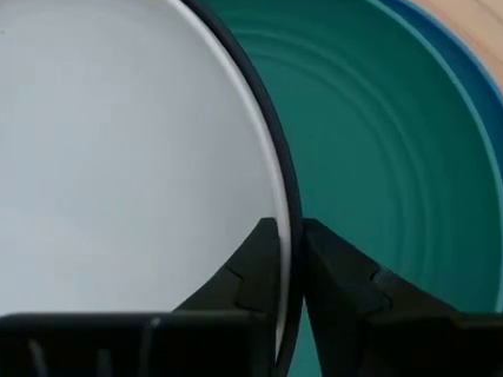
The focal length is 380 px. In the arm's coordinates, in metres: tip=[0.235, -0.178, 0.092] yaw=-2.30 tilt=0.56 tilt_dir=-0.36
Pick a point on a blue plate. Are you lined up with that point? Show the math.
Blue plate: at (500, 153)
Spot straight below the gripper: (319, 229)
Gap right in the picture ≈ 0.084 m
Gap up in the picture ≈ 0.035 m
Picture right, in the arm's axes = (cos(yaw), sin(yaw)) = (cos(-2.30), sin(-2.30)) = (-0.666, -0.746)
Picture up, in the arm's axes = (-sin(yaw), cos(yaw)) = (0.746, -0.666)
Move = gap right * picture right + gap up * picture up = 0.084 * (-0.666, -0.746) + 0.035 * (0.746, -0.666) = (-0.030, -0.086) m
Goal = tip + move = (0.235, -0.178) + (-0.030, -0.086) = (0.205, -0.264) m
Distance to move = sqrt((-0.030)^2 + (-0.086)^2) = 0.091 m
Lined up (within 0.02 m)? 0.091 >= 0.02, so no
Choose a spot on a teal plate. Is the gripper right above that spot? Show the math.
Teal plate: at (392, 130)
Spot straight below the gripper: (319, 229)
Gap right in the picture ≈ 0.037 m
Gap up in the picture ≈ 0.050 m
Picture right, in the arm's axes = (cos(yaw), sin(yaw)) = (cos(-2.30), sin(-2.30)) = (-0.666, -0.746)
Picture up, in the arm's axes = (-sin(yaw), cos(yaw)) = (0.746, -0.666)
Move = gap right * picture right + gap up * picture up = 0.037 * (-0.666, -0.746) + 0.050 * (0.746, -0.666) = (0.013, -0.061) m
Goal = tip + move = (0.235, -0.178) + (0.013, -0.061) = (0.248, -0.239) m
Distance to move = sqrt(0.013^2 + (-0.061)^2) = 0.062 m
Lined up (within 0.02 m)? 0.062 >= 0.02, so no
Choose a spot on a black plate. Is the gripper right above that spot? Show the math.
Black plate: at (291, 192)
Spot straight below the gripper: (319, 229)
Gap right in the picture ≈ -0.002 m
Gap up in the picture ≈ 0.011 m
Picture right, in the arm's axes = (cos(yaw), sin(yaw)) = (cos(-2.30), sin(-2.30)) = (-0.666, -0.746)
Picture up, in the arm's axes = (-sin(yaw), cos(yaw)) = (0.746, -0.666)
Move = gap right * picture right + gap up * picture up = -0.002 * (-0.666, -0.746) + 0.011 * (0.746, -0.666) = (0.010, -0.006) m
Goal = tip + move = (0.235, -0.178) + (0.010, -0.006) = (0.245, -0.184) m
Distance to move = sqrt(0.010^2 + (-0.006)^2) = 0.012 m
Lined up (within 0.02 m)? 0.012 < 0.02, so yes
